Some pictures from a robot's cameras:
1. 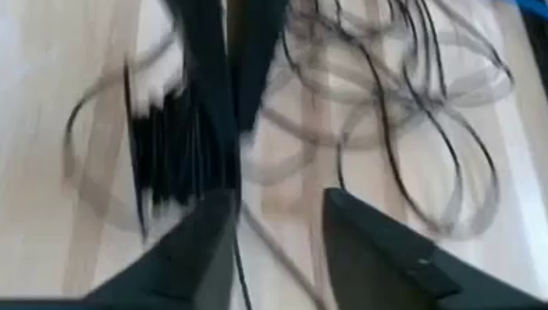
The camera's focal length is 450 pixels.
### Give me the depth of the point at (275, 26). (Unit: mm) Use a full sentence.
From the lens, the point at (275, 26) is about 130 mm away.

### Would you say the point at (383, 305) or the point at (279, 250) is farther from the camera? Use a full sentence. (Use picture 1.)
Between the point at (383, 305) and the point at (279, 250), the more distant from the lens is the point at (279, 250).

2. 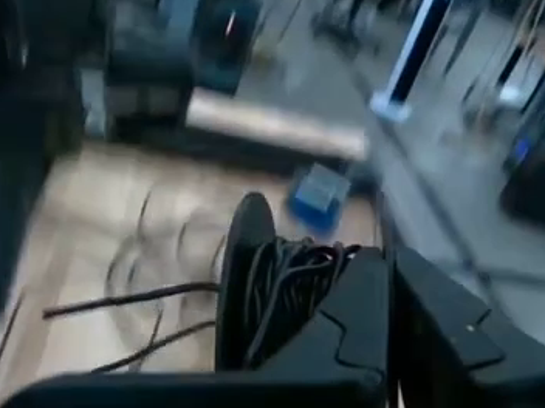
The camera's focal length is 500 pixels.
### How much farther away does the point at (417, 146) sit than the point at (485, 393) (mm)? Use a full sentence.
The camera's distance to the point at (417, 146) is greater than its distance to the point at (485, 393) by 2937 mm.

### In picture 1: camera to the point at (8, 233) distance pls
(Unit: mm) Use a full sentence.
The camera depth at the point at (8, 233) is 179 mm.

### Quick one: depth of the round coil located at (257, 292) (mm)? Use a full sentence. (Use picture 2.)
The camera depth at the round coil located at (257, 292) is 122 mm.

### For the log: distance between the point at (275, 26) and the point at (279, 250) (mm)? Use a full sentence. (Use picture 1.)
The actual distance between the point at (275, 26) and the point at (279, 250) is close to 125 mm.

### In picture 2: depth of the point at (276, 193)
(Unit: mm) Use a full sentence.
The point at (276, 193) is at a depth of 563 mm.

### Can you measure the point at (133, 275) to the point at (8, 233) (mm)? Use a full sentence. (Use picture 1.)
Measured point to point, the point at (133, 275) and the point at (8, 233) are 149 mm apart.

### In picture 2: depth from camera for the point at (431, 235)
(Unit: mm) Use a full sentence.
The z-distance from the camera to the point at (431, 235) is 2179 mm.

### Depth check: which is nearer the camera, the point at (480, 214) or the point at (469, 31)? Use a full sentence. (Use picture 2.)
Of the point at (480, 214) and the point at (469, 31), nearest the camera position is the point at (480, 214).

